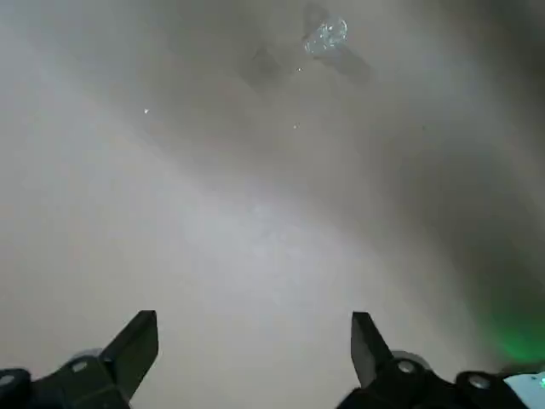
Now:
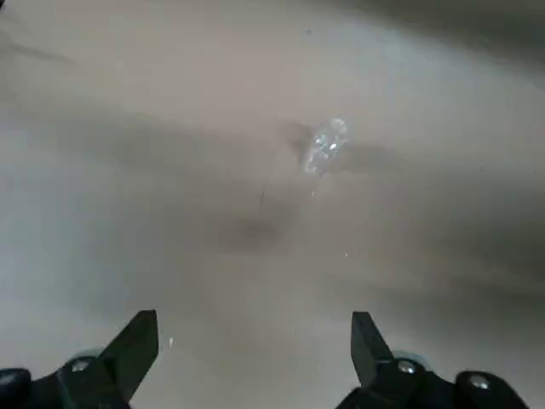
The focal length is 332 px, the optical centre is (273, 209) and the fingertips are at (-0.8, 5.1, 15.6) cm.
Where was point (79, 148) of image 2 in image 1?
out of view
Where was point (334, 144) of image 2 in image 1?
[331, 39]
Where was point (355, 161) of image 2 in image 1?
[343, 63]
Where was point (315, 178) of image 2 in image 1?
[309, 58]
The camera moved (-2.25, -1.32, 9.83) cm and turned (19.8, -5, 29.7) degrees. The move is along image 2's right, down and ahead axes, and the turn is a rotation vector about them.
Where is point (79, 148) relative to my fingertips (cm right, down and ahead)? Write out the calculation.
Match in image 1: out of view, so can't triangulate
Depth by eye: about 31.1 cm
Right of the camera: about -18.4 cm
Down from the camera: about -5.7 cm
Offset = (right, down, depth) - fingertips = (-18.4, -5.7, 31.1) - (-0.8, 5.1, 15.6) = (-17.6, -10.8, 15.5) cm
Between the fingers? no
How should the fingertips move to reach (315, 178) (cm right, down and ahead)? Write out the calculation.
Match in image 1: (309, 58)
Lens distortion: small
Without the rotation = (309, 58) rotated by (-19.8, 5, -29.7) degrees = (288, 172)
Parallax in x = 288 - 315 = -27 px
Pixels from centre = 288 - 273 = 15 px
Depth = (focal length * move right - pixels from centre * move ahead) / parallax = (332 * (-2.25) - 15 * 9.83) / (-27) = (-747 - 147.45) / (-27) = -894.45 / (-27) = 33.1 cm
Right of the camera = (x - centre x) * depth / focal length = (315 - 273) * 33.1 / 332 = 4.2 cm
Down from the camera = (y - centre y) * depth / focal length = (178 - 209) * 33.1 / 332 = -3.1 cm
Offset = (right, down, depth) - fingertips = (4.2, -3.1, 33.1) - (-0.8, 5.1, 15.6) = (5.0, -8.2, 17.5) cm
Between the fingers? no
